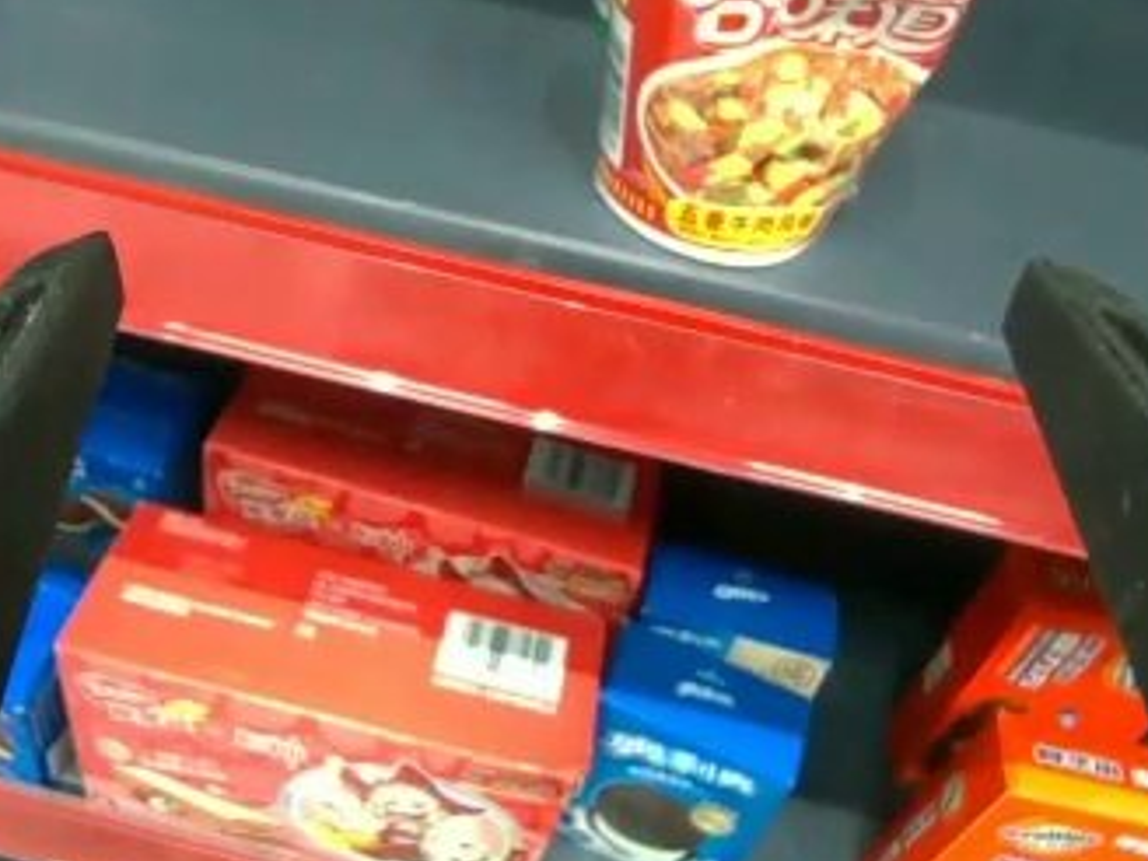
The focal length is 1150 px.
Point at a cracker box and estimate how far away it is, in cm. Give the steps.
Pixel: (327, 705)
Opposite edges: (60, 642), (582, 775)
Apparent size = √((582 − 60)² + (775 − 642)²) = 539 px
True size ≈ 23.2 cm
Depth = focal length × true size / apparent size = 1150 × 23.2 / 539 = 49.5 cm
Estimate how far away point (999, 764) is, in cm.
49.4
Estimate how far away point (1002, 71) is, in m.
0.41
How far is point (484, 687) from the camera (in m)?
0.51
